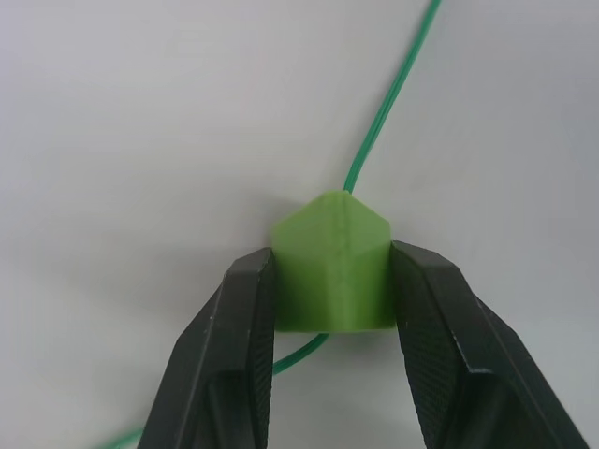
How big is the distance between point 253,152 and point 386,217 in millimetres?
42

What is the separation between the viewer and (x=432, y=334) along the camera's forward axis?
0.067 meters

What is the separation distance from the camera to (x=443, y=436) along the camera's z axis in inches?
2.61

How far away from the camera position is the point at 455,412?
2.41 inches

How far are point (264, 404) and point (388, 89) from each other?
89 mm

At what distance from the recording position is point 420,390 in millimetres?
73

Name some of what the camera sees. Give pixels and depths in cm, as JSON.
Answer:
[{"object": "lime green block", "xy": [333, 273], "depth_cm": 7.9}]

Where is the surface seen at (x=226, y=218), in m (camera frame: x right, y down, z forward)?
(-0.021, -0.001, 0.104)

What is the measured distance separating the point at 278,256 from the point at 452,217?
0.050 meters

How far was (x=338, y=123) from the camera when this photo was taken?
10.7 centimetres

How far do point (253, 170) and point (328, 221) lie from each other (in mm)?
35

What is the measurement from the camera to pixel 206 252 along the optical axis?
10.3cm

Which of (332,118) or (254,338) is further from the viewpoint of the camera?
(332,118)

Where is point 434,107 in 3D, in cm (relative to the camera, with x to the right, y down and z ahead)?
(3.9, -3.4, 10.6)

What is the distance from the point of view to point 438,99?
0.107 m

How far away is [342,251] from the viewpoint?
0.079 metres

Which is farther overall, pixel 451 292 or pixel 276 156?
pixel 276 156
